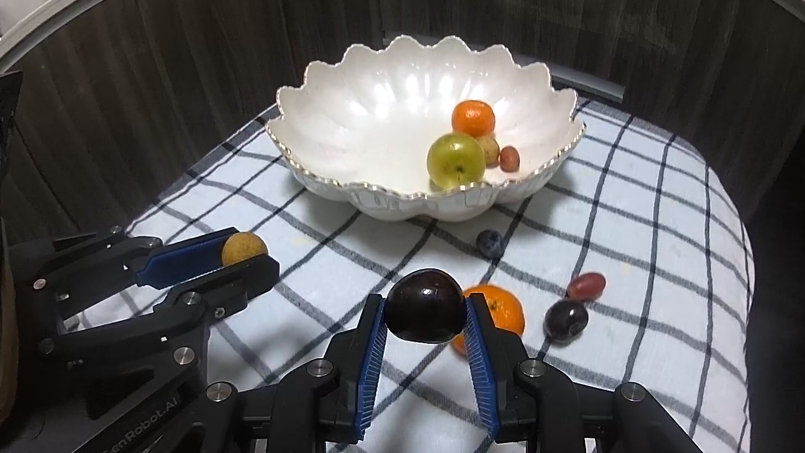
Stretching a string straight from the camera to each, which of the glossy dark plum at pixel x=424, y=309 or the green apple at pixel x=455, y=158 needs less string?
The glossy dark plum
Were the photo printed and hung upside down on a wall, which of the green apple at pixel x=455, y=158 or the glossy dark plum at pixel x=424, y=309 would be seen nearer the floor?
The green apple
